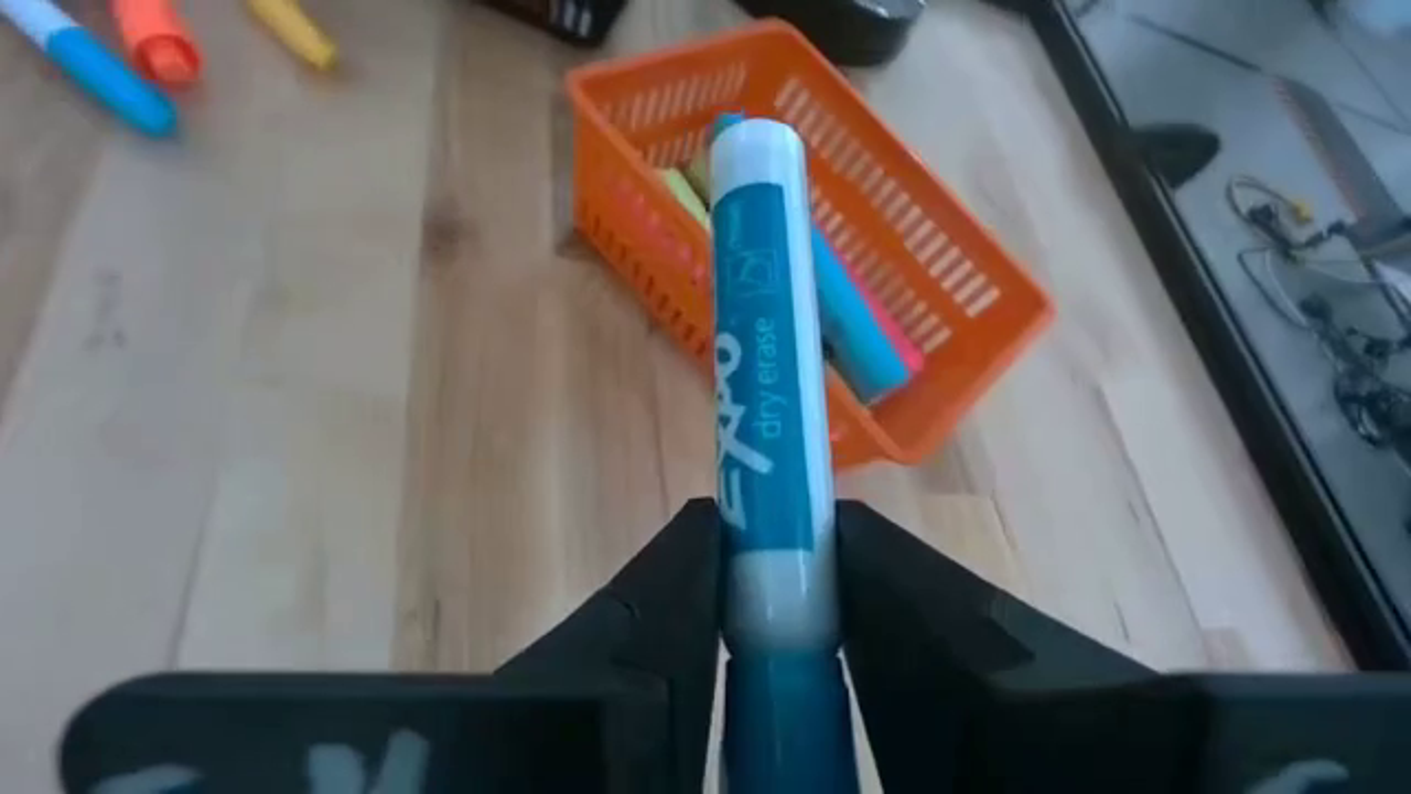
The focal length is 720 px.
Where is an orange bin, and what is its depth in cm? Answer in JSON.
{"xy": [953, 287], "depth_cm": 27.3}
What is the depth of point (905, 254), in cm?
27.9
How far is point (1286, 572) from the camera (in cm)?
33.2
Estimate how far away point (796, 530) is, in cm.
9.4
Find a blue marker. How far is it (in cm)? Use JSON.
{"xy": [785, 693], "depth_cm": 8.4}
